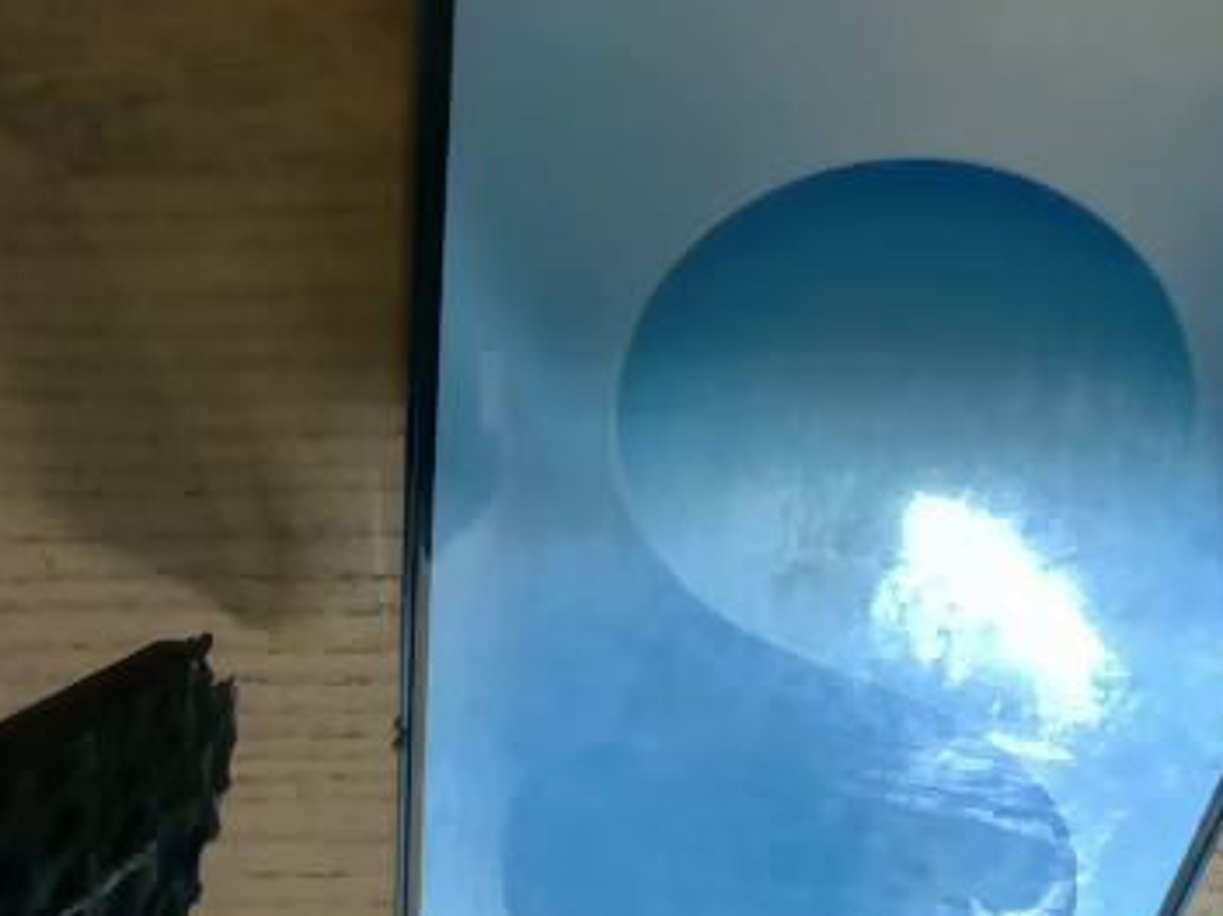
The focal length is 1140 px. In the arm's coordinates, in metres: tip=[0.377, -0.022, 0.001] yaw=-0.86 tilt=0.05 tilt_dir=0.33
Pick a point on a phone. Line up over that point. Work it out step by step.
Phone: at (1005, 33)
Spot straight below the gripper: (766, 689)
Offset right in the picture ≈ 0.016 m
Offset up in the picture ≈ 0.056 m
Picture right, in the arm's axes = (cos(yaw), sin(yaw)) = (cos(-0.86), sin(-0.86)) = (0.652, -0.758)
Picture up, in the arm's axes = (-sin(yaw), cos(yaw)) = (0.758, 0.652)
Move = offset right × picture right + offset up × picture up = 0.016 × (0.652, -0.758) + 0.056 × (0.758, 0.652) = (0.053, 0.024) m
New position = tip + move = (0.377, -0.022) + (0.053, 0.024) = (0.430, 0.002) m
Distance to move = √(0.053² + 0.024²) = 0.058 m
Lined up before moving (within 0.02 m)? 0.058 ≥ 0.02, so no
